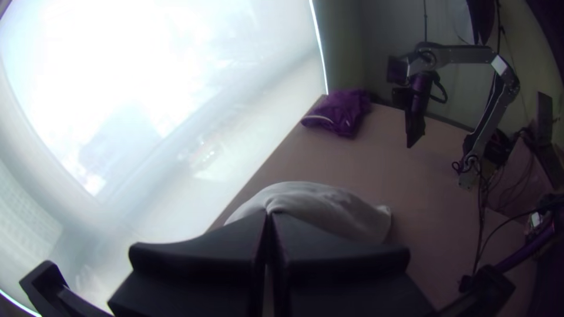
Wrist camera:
depth reading for the surface at 99,162 - 42.0 centimeters
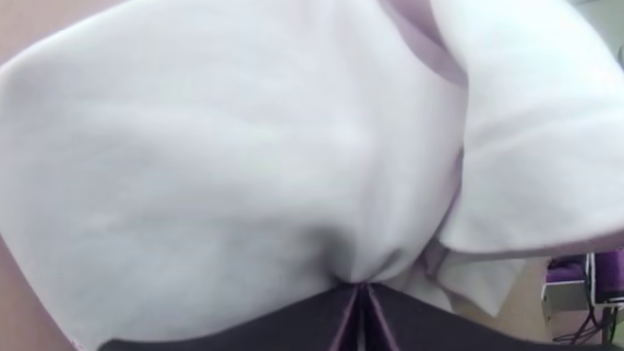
depth reading for the surface at 404,123 - 9.4 centimeters
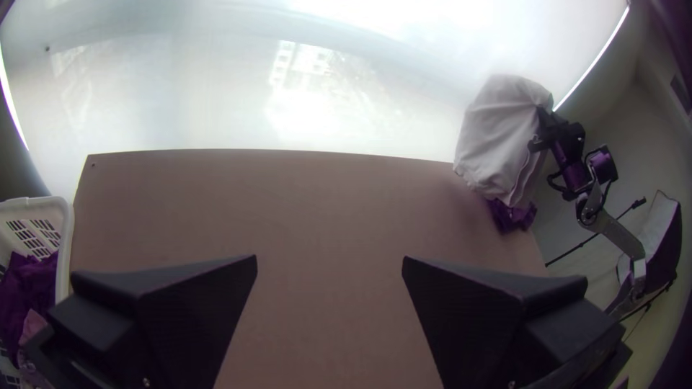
depth reading for the surface at 220,122 - 51.1 centimeters
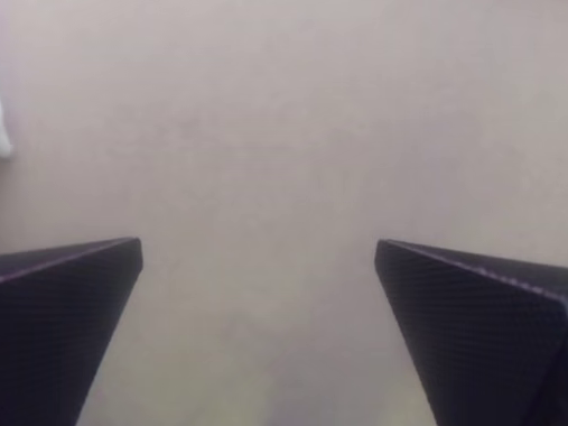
depth reading for the surface at 192,363 - 24.9 centimeters
